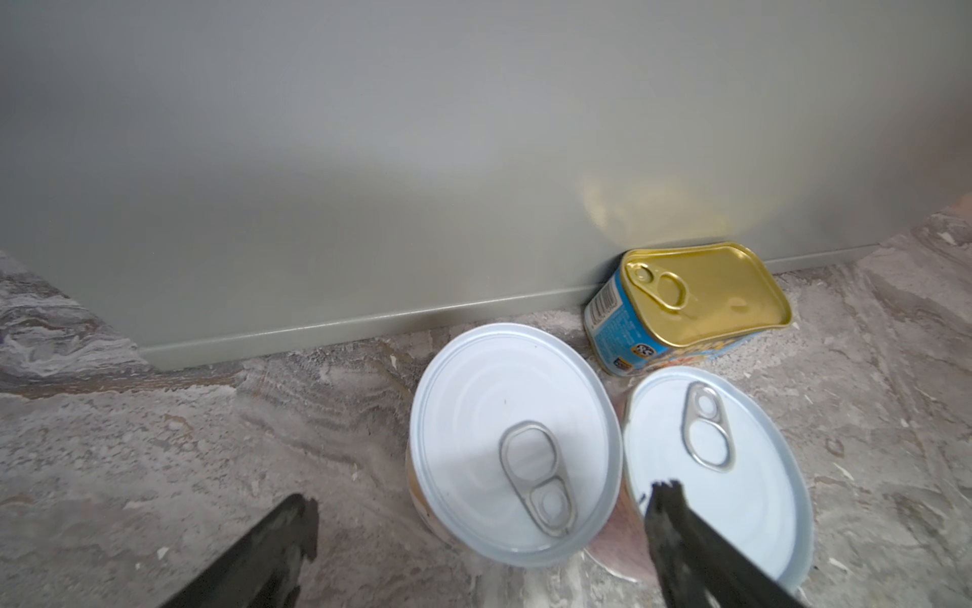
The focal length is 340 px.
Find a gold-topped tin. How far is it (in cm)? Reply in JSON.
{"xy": [705, 294], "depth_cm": 18.7}
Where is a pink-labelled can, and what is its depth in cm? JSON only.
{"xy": [715, 474], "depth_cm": 12.7}
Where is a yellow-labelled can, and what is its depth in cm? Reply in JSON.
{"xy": [513, 442], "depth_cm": 11.8}
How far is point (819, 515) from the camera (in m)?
0.194
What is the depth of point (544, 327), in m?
0.213
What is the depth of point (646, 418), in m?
0.131
